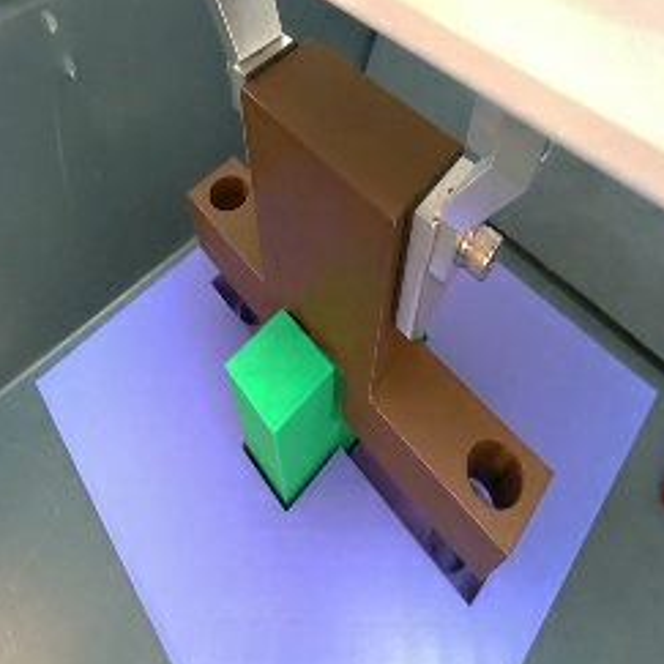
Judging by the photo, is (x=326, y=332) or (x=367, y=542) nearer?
(x=326, y=332)

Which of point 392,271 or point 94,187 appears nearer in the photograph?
point 392,271

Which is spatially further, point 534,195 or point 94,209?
point 534,195

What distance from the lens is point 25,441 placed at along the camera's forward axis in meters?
0.260

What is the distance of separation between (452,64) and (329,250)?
6.3cm

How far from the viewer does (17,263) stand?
26.1cm

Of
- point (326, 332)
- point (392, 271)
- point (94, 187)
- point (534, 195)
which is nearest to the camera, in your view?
point (392, 271)

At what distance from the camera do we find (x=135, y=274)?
1.044 ft

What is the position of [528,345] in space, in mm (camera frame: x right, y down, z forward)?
(106, 6, 233)

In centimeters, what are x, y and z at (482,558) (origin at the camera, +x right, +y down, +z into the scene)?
(5.3, 6.0, 15.1)

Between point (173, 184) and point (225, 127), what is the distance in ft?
0.176

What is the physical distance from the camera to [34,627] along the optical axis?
0.708ft

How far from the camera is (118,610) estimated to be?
0.220 meters

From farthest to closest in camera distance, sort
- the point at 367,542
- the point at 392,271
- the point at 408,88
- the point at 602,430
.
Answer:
the point at 408,88 > the point at 602,430 > the point at 367,542 > the point at 392,271

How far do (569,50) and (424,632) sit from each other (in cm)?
16.3

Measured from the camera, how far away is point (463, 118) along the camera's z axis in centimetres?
34.5

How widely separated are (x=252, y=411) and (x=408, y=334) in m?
0.065

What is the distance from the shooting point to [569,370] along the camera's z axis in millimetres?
227

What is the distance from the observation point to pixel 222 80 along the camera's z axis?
31.5 centimetres

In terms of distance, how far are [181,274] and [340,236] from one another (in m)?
0.158

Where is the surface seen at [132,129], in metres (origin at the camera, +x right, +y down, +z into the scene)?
(-0.137, -0.104, 0.284)

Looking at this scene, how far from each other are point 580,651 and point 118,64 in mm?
366

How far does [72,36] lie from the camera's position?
9.67 inches
